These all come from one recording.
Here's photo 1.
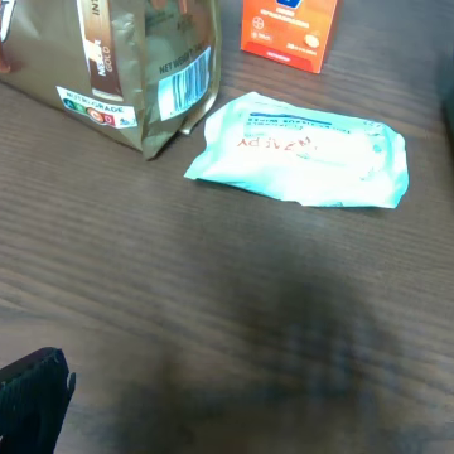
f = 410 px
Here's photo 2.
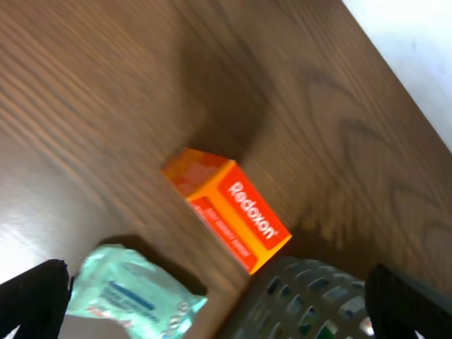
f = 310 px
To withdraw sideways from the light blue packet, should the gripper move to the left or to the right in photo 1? Left.
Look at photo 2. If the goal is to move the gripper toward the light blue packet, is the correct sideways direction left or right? Left.
